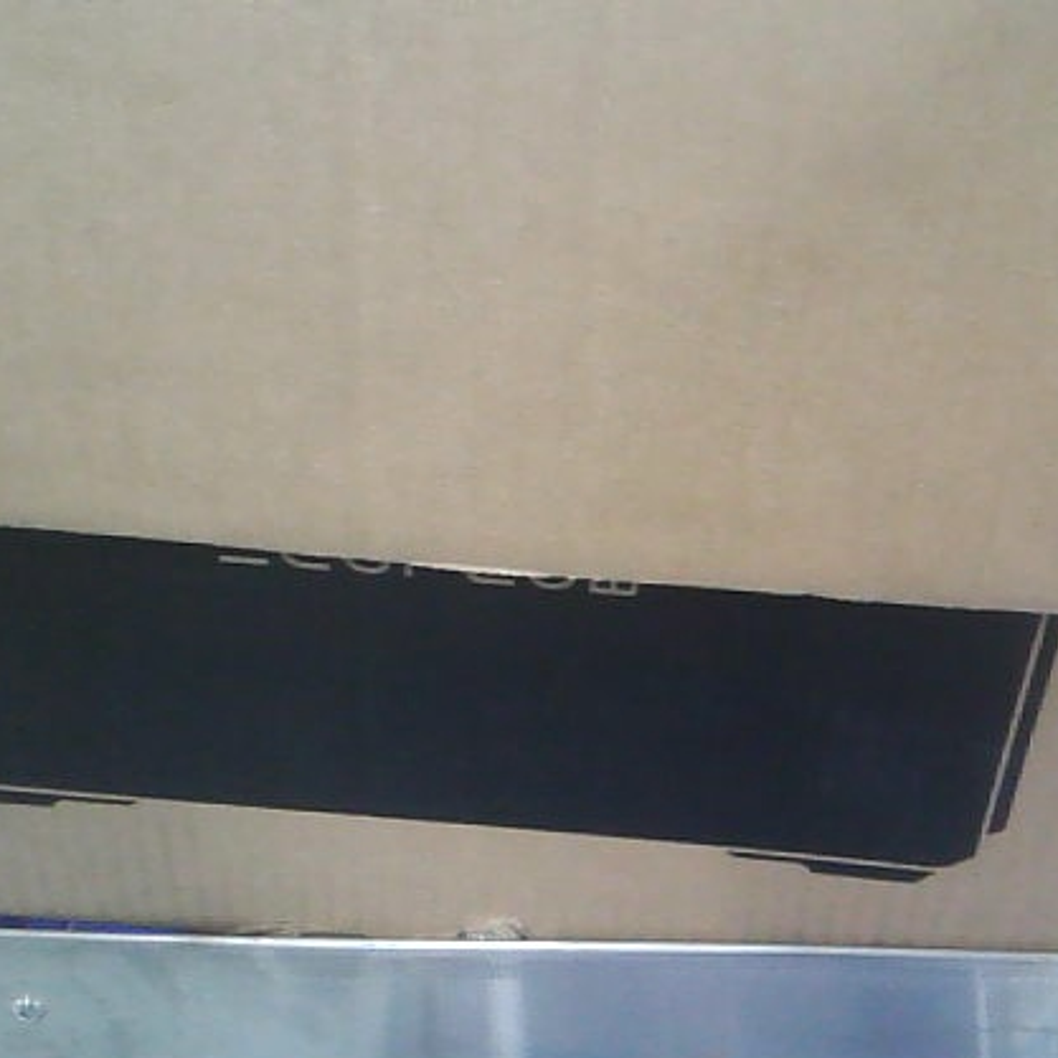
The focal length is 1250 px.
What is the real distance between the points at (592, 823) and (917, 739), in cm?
7.5
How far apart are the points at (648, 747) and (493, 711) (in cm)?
3.4
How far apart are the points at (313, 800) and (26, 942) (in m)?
0.088
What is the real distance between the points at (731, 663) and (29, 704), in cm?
15.3
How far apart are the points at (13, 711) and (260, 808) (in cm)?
5.6
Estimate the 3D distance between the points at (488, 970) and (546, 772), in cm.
6.0
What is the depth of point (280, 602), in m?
0.254
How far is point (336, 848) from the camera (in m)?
0.288
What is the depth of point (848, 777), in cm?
27.0
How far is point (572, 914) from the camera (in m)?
0.296
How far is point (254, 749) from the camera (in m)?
0.274
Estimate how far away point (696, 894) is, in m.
0.291
